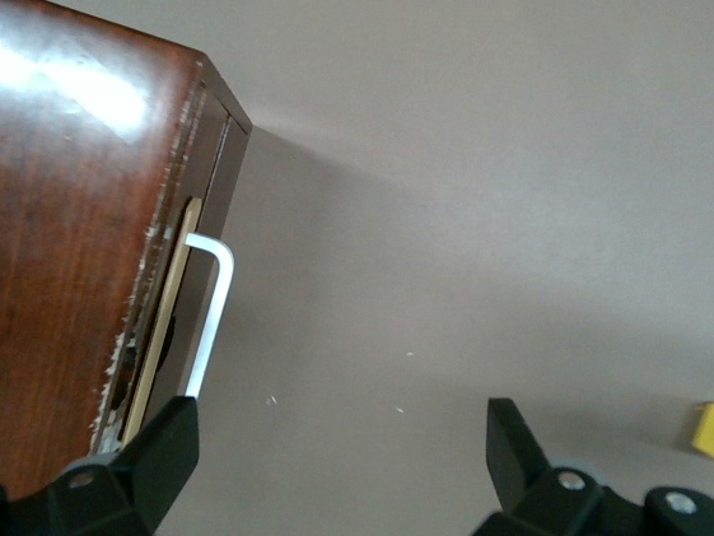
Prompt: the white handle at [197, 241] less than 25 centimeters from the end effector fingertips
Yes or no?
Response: yes

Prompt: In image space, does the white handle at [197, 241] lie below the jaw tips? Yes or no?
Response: no

